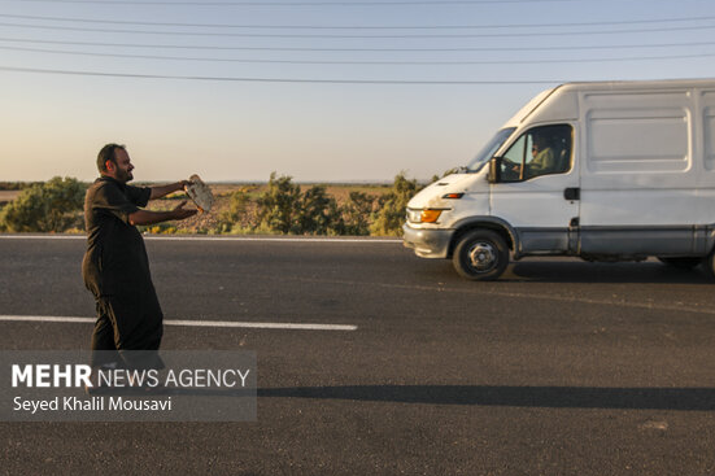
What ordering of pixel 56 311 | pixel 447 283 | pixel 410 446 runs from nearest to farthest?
1. pixel 410 446
2. pixel 56 311
3. pixel 447 283

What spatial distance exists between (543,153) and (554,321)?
102 inches

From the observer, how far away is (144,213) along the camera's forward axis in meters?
3.58

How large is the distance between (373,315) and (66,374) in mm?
2975

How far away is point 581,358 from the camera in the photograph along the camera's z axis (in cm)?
482

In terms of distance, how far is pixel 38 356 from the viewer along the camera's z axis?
506 cm

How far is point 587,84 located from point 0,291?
815cm

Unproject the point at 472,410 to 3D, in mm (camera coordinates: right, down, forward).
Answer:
(772, 1152, 3843)

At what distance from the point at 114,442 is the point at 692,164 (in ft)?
23.7

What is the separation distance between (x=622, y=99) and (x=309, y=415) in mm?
5981

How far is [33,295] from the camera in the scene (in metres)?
7.43

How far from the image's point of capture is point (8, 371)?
184 inches

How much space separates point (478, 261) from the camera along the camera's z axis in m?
7.78

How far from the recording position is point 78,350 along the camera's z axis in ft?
17.0

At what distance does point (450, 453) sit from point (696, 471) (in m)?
1.28

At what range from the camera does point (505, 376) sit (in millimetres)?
4440

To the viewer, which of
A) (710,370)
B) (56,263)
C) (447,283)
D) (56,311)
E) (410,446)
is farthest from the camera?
(56,263)

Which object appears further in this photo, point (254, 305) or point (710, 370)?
point (254, 305)

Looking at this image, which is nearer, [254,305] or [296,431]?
[296,431]

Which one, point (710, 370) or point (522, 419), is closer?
point (522, 419)

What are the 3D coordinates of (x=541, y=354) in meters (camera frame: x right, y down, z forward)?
(1.59, 1.01, 4.93)

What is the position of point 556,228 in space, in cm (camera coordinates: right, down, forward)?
(264, -12, 757)

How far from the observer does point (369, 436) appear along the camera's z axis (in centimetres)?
350
